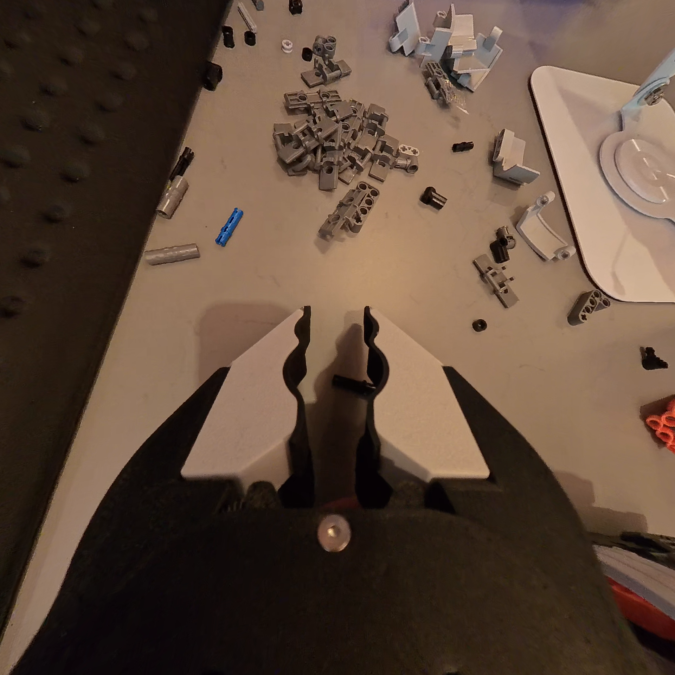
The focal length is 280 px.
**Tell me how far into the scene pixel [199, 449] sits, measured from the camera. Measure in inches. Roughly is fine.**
Roughly 3 in from the viewpoint.

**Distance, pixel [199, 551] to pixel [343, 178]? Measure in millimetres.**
It's about 194 mm.

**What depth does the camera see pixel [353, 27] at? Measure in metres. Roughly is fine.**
It's about 0.22 m away.

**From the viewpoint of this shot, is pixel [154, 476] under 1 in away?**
No.

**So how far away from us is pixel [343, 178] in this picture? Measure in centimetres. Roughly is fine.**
About 18 cm from the camera.

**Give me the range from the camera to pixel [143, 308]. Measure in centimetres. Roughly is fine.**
Approximately 14 cm.

